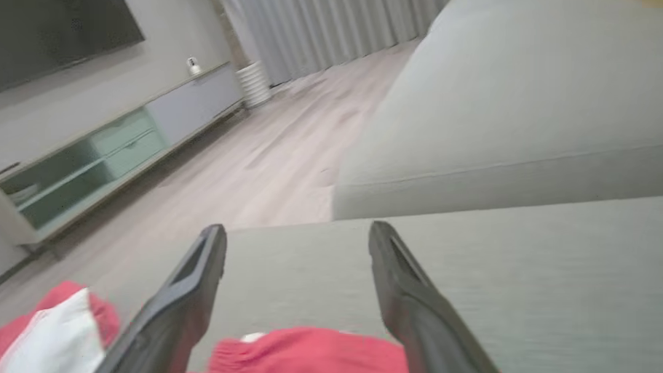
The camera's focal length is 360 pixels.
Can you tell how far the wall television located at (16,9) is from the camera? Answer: 185.0 cm
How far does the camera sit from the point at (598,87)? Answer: 47.8 cm
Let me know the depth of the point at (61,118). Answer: 208.7 cm
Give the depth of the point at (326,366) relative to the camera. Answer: 16.1 cm
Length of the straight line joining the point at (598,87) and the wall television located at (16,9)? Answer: 266.4 cm
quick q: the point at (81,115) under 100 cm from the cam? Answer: no
